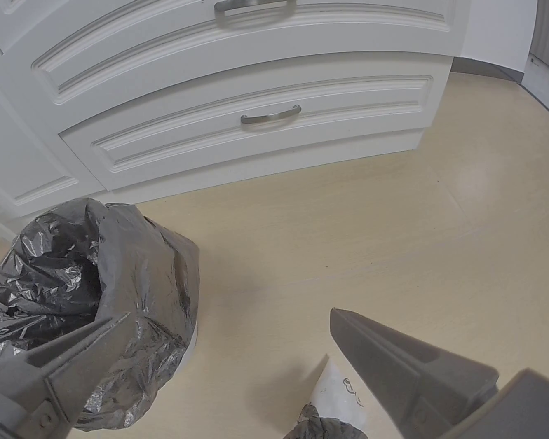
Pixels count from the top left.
Going straight from the surface at (x=146, y=66) to the surface at (x=240, y=79) covers 14.5 cm.
The surface at (x=226, y=36) has a depth from the camera of 22.7 cm.
The camera's distance to the surface at (x=240, y=79) is greater than its distance to the surface at (x=146, y=66) by 6.7 cm.
The distance from the camera to the surface at (x=132, y=90) is 24.6 cm.
Of the surface at (x=139, y=81) and the surface at (x=107, y=44), the one with the larger depth is the surface at (x=139, y=81).
From the look of it, the surface at (x=50, y=232) is 14.9 cm from the camera.
